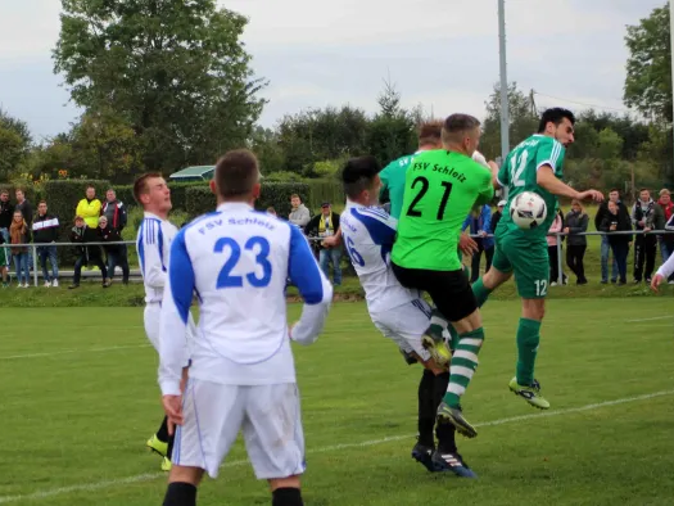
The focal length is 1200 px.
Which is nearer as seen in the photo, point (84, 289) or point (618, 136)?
point (84, 289)

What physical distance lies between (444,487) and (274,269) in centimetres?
270

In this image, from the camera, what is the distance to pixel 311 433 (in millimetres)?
9446

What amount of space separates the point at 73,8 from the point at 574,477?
6773cm

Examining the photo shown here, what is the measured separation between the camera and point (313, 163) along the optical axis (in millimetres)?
57870

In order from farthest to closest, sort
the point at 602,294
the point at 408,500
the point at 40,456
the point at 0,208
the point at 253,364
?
the point at 0,208
the point at 602,294
the point at 40,456
the point at 408,500
the point at 253,364

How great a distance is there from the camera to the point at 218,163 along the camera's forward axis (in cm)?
521

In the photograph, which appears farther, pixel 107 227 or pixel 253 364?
pixel 107 227

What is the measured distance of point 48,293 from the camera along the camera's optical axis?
27780mm

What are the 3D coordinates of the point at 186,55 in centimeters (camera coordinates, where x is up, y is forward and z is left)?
(1146, 6960, 873)

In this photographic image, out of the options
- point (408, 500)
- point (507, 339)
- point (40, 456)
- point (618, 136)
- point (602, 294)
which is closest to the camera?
point (408, 500)

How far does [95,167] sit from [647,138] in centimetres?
2652

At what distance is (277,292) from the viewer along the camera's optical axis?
16.7 feet

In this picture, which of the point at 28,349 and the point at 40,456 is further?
the point at 28,349

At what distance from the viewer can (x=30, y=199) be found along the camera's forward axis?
37036 millimetres

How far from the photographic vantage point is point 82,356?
16.3m

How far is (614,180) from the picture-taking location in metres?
45.6

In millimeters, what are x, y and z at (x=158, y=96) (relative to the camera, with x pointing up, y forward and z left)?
(8929, 68531, 10215)

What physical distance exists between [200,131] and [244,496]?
63.5 m

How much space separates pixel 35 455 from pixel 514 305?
1584 centimetres

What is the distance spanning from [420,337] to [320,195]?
38.3 metres

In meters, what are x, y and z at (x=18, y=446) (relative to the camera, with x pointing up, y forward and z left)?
(-1.47, 9.11, 2.42)

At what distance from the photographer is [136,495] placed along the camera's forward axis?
7.21m
